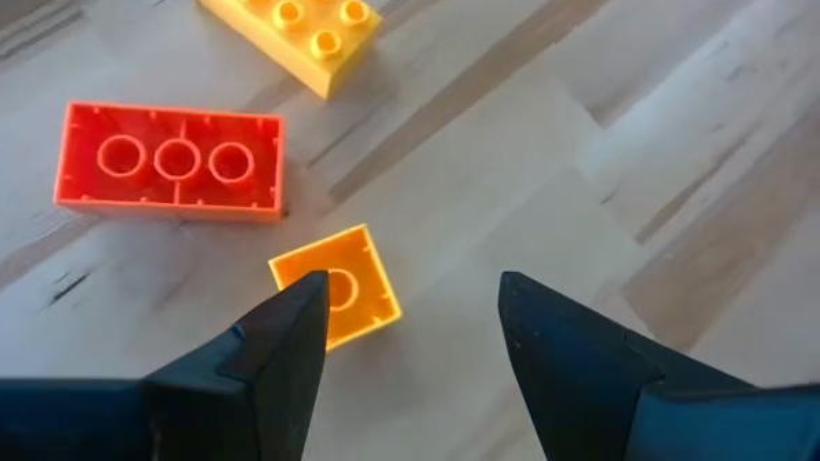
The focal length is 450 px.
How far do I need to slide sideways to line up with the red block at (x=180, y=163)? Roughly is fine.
Maybe 7 cm left.
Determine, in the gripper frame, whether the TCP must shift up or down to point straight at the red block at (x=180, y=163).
Go up.
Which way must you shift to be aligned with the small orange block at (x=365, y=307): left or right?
Left for the small orange block at (x=365, y=307).
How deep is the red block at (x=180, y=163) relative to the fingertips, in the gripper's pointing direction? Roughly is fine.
4 cm ahead.
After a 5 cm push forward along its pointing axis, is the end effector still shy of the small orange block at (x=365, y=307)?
No
